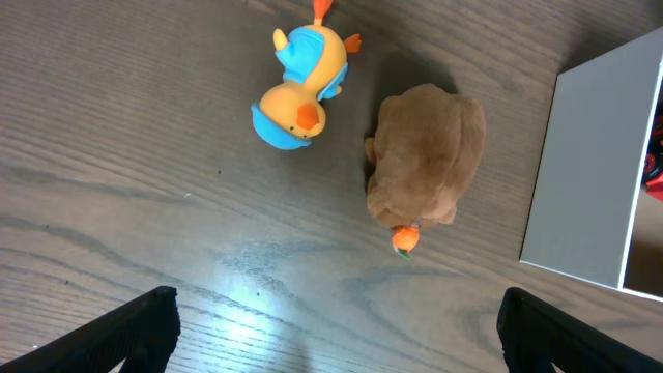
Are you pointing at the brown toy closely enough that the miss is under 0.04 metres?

No

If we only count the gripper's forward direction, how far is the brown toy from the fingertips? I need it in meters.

0.142 metres

